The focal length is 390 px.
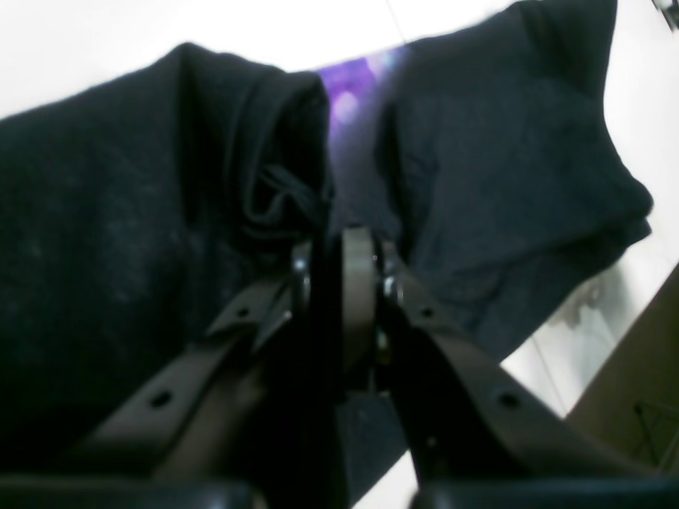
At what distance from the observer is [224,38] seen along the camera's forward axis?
175 millimetres

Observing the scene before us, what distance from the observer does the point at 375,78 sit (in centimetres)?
20.8

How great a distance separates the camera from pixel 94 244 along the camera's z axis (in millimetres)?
119

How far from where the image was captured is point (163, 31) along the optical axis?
0.535 ft

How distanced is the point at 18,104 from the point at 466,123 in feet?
0.70

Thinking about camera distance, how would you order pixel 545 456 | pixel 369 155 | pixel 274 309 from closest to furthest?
pixel 545 456 < pixel 274 309 < pixel 369 155

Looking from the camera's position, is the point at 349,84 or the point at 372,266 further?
the point at 349,84

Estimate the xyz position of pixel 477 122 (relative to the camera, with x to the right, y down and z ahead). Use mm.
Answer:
(84, -80, 235)

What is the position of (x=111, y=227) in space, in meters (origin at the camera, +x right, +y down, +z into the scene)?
(-0.072, -0.008, 0.121)

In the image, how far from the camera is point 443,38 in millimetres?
237

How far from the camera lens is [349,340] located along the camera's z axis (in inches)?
3.80

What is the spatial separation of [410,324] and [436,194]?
0.456 ft

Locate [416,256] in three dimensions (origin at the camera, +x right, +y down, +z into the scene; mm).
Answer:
(38, 1, 190)

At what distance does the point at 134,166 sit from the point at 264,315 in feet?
0.26

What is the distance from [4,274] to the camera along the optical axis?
0.11 metres

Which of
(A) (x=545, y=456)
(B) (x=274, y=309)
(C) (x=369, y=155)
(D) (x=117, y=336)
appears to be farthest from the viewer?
(C) (x=369, y=155)

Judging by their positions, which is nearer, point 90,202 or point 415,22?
point 90,202

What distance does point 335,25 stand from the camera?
202 millimetres

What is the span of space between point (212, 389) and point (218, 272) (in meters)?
0.08

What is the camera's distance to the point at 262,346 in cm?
7.7

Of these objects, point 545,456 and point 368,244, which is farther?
point 368,244

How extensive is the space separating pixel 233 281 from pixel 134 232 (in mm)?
35
